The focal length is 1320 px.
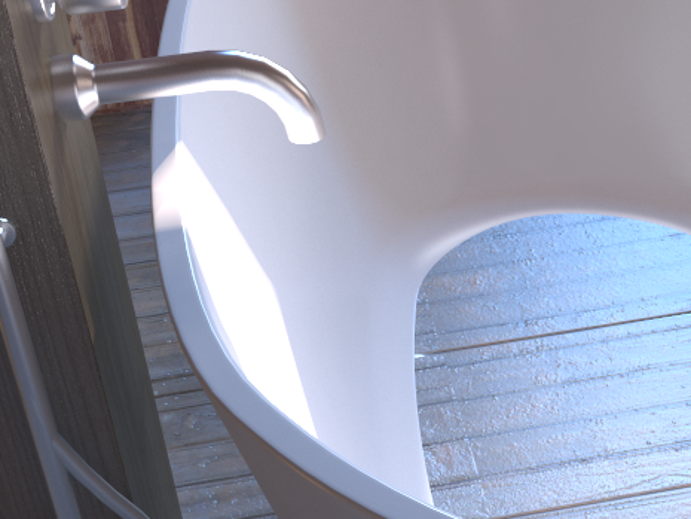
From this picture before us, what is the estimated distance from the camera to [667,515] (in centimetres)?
173

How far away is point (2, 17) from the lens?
1.03 meters

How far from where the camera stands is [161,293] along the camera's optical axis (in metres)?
2.33

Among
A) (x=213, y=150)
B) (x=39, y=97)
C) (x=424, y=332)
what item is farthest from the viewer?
(x=424, y=332)

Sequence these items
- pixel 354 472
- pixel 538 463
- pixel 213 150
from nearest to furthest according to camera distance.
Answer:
pixel 354 472 → pixel 213 150 → pixel 538 463

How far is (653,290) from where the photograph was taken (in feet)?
7.12

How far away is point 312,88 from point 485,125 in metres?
0.40

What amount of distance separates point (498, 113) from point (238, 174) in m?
0.95

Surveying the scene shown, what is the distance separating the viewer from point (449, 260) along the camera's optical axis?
2.31 metres

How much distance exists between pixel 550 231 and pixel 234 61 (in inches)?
49.9

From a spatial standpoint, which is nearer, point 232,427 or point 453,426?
point 232,427

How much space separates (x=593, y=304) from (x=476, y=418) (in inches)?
13.5

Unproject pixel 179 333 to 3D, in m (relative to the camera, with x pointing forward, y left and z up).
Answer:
(1.06, 0.13, -0.06)

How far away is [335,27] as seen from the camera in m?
2.30

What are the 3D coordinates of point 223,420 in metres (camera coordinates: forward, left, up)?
(1.01, 0.09, -0.12)

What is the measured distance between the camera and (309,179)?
2083 millimetres

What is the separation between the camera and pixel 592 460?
184 cm

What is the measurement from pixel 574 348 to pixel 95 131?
130 cm

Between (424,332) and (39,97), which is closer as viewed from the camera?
(39,97)

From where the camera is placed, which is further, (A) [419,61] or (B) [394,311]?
(A) [419,61]

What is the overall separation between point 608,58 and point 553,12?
5.3 inches

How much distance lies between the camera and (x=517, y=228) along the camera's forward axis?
7.82 ft

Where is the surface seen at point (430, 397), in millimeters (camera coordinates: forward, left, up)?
(1999, -129, -210)
